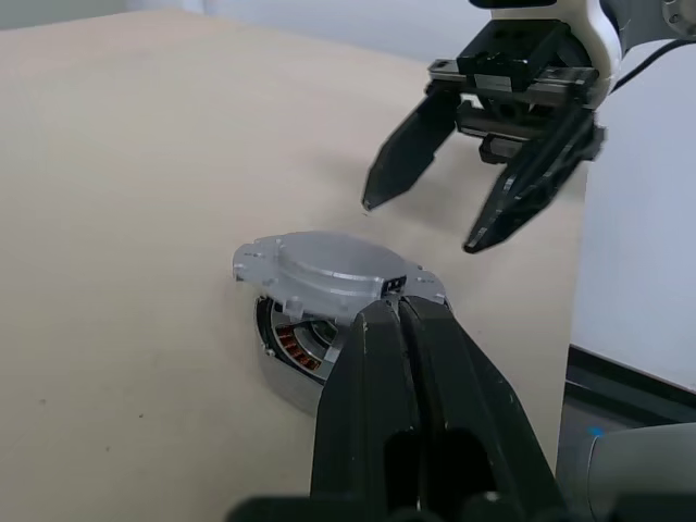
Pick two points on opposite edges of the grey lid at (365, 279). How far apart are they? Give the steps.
Actual span: about 8.2 cm
Edges: (233, 268), (443, 287)
Span in pixels = sqrt((443 - 233)^2 + (287 - 268)^2) = 211 px
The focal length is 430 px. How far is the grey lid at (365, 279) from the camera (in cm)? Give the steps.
Distance from the camera = focal length * actual span / span in pixels = 430 * 8.2 / 211 = 16.7 cm
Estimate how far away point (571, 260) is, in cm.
27.2
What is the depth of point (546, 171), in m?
0.161
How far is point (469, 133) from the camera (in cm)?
21.8
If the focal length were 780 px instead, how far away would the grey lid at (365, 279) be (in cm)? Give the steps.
Distance from the camera = focal length * actual span / span in pixels = 780 * 8.2 / 211 = 30.3 cm
